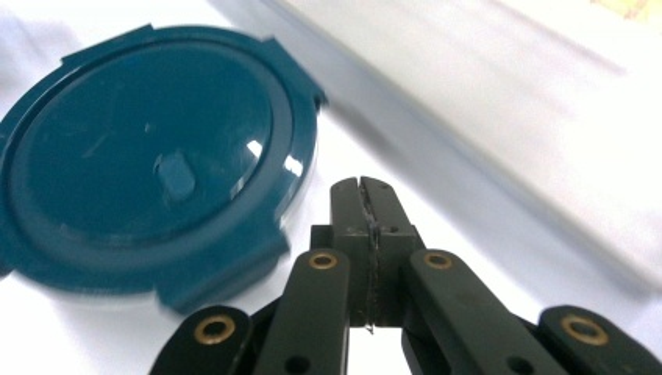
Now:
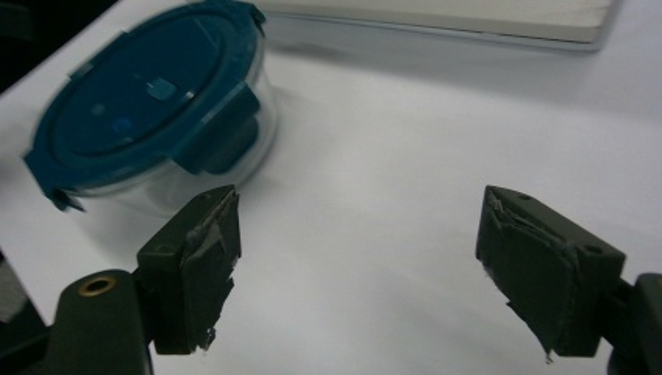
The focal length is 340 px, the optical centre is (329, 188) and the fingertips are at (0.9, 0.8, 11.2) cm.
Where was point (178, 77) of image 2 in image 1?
[202, 165]
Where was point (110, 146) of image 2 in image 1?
[88, 234]
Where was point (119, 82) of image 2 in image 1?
[123, 120]
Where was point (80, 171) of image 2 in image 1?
[38, 249]
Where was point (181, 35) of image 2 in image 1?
[221, 83]
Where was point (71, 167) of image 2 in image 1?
[25, 233]
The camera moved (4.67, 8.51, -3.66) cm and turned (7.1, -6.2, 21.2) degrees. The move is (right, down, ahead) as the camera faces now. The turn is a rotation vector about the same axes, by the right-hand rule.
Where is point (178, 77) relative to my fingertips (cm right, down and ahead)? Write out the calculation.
Same point in image 1: (202, 165)
Lens distortion: small
Without the rotation = (202, 165) rotated by (-7.1, 6.2, -21.2) degrees = (249, 246)
Shift in y = 246 − 77 = 169 px
Pixels from centre = 246 − 188 = 58 px
Depth = (focal length × move down − pixels from centre × move ahead) / shift = (340 × 8.51 − 58 × (-3.66)) / 169 = (2893.4 − (-212.28)) / 169 = 3105.68 / 169 = 18.4 cm
Right of the camera = (x − centre x) × depth / focal length = (178 − 329) × 18.4 / 340 = -8.2 cm
Down from the camera = (y − centre y) × depth / focal length = (77 − 188) × 18.4 / 340 = -6.0 cm
Offset = (right, down, depth) − fingertips = (-8.2, -6.0, 18.4) − (0.9, 0.8, 11.2) = (-9.1, -6.8, 7.2) cm
Between the fingers? no
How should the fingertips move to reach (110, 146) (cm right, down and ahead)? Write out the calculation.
Same point in image 1: (88, 234)
Lens distortion: small
Without the rotation = (88, 234) rotated by (-7.1, 6.2, -21.2) degrees = (170, 349)
Shift in y = 349 − 146 = 203 px
Pixels from centre = 349 − 188 = 161 px
Depth = (focal length × move down − pixels from centre × move ahead) / shift = (340 × 8.51 − 161 × (-3.66)) / 203 = (2893.4 − (-589.26)) / 203 = 3482.66 / 203 = 17.2 cm
Right of the camera ≈ -11.3 cm
Down from the camera ≈ -2.2 cm
Offset = (right, down, depth) − fingertips = (-11.3, -2.2, 17.2) − (0.9, 0.8, 11.2) = (-12.2, -3.0, 6.0) cm
Between the fingers? no
